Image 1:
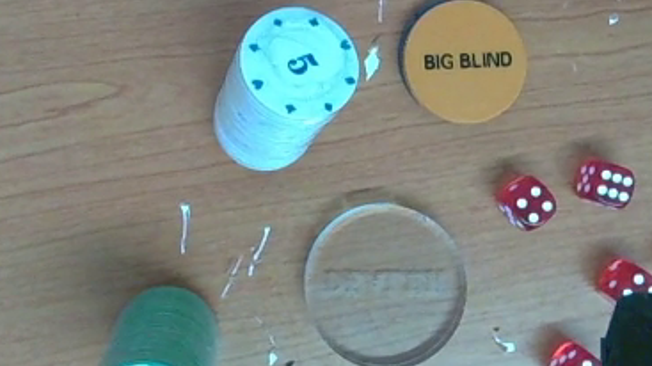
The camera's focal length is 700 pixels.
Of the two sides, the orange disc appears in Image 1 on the right.
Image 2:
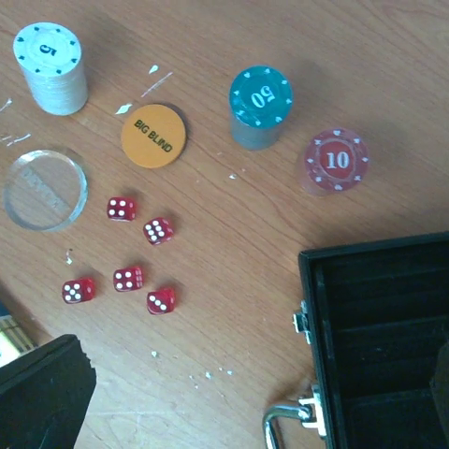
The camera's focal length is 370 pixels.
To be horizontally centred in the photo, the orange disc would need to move right.
